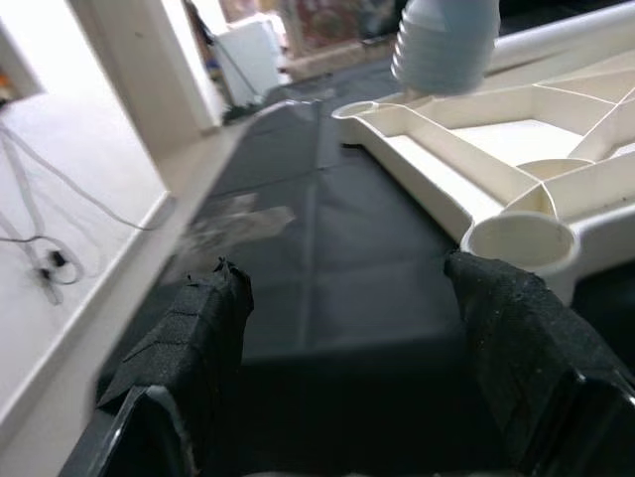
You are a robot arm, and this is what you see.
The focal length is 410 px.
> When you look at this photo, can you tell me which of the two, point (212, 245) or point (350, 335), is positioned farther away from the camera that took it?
point (212, 245)
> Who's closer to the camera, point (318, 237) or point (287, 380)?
point (287, 380)
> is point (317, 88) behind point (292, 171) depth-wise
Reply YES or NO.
YES
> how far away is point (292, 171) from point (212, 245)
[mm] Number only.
155
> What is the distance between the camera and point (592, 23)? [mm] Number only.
501
